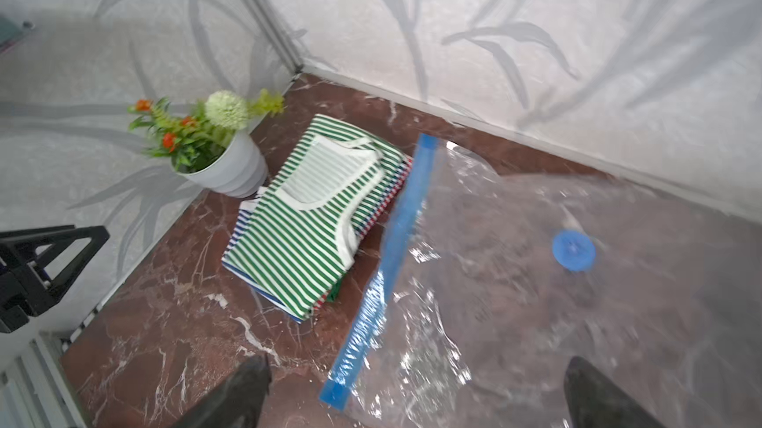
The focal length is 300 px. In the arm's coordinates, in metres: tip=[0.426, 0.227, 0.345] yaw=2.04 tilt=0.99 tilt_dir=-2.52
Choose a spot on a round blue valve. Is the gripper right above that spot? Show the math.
Round blue valve: pixel (573, 248)
Going straight down, the gripper lands at: (475, 375)
Offset right in the picture: about 0.148 m
Offset up in the picture: about 0.145 m
Picture right, in the arm's axes = (cos(yaw), sin(yaw)) = (cos(2.04), sin(2.04)) = (-0.452, 0.892)
Picture up, in the arm's axes = (-sin(yaw), cos(yaw)) = (-0.892, -0.452)
Move = offset right * picture right + offset up * picture up = 0.148 * (-0.452, 0.892) + 0.145 * (-0.892, -0.452) = (-0.196, 0.066) m
Target = tip + move = (0.426, 0.227) + (-0.196, 0.066) = (0.230, 0.293) m
Length of the move = sqrt((-0.196)^2 + 0.066^2) = 0.207 m
Lined up (within 0.02 m)? 0.207 >= 0.02, so no
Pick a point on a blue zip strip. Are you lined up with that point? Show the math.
Blue zip strip: pixel (344, 371)
Going straight down, the gripper lands at: (475, 375)
Offset right in the picture: about -0.178 m
Offset up in the picture: about 0.004 m
Picture right, in the arm's axes = (cos(yaw), sin(yaw)) = (cos(2.04), sin(2.04)) = (-0.452, 0.892)
Picture up, in the arm's axes = (-sin(yaw), cos(yaw)) = (-0.892, -0.452)
Move = offset right * picture right + offset up * picture up = -0.178 * (-0.452, 0.892) + 0.004 * (-0.892, -0.452) = (0.077, -0.161) m
Target = tip + move = (0.426, 0.227) + (0.077, -0.161) = (0.503, 0.066) m
Length of the move = sqrt(0.077^2 + (-0.161)^2) = 0.178 m
Lined up (within 0.02 m)? 0.178 >= 0.02, so no
